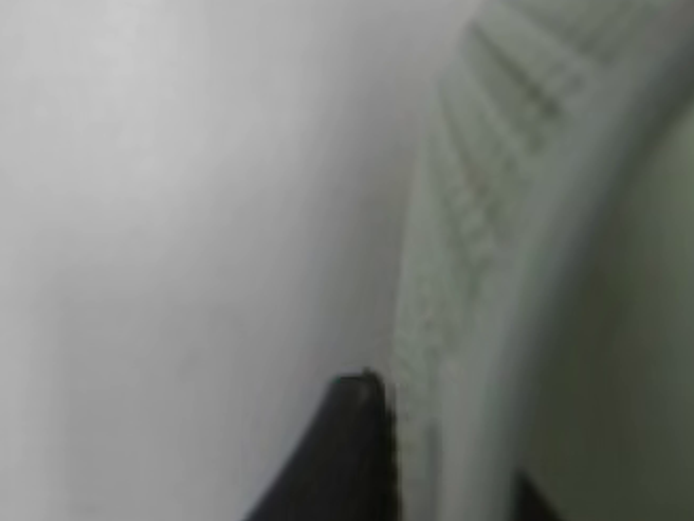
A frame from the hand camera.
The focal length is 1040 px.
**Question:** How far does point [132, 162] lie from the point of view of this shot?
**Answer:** about 7.5 inches

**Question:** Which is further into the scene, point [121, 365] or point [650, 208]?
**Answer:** point [121, 365]

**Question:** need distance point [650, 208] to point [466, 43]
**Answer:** about 1.8 inches

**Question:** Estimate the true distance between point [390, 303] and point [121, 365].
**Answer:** about 2.0 inches

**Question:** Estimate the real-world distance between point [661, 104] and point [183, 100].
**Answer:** about 3.3 inches

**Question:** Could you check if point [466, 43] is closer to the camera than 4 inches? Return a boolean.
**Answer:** false

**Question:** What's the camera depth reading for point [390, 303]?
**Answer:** about 7.8 inches

